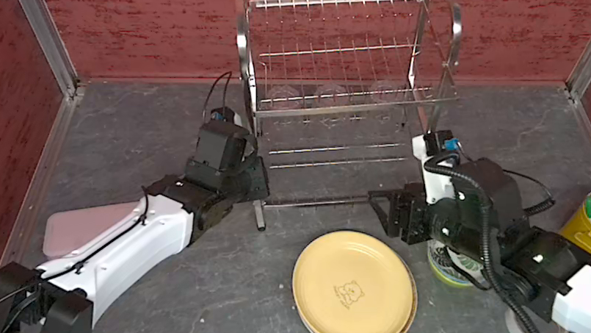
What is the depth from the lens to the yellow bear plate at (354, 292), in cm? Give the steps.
Real span ≈ 21.2 cm
Opposite edges: (291, 292), (418, 292)
Apparent span = 418 - 291 = 127 px
Focal length ≈ 530 px
Depth = focal length · real span / apparent span = 530 · 21.2 / 127 = 88.5 cm
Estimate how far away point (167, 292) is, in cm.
91.7
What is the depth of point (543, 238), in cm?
59.4
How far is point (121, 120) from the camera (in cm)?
116.6
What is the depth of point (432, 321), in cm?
88.6
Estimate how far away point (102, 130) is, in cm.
114.8
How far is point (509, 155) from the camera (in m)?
1.111
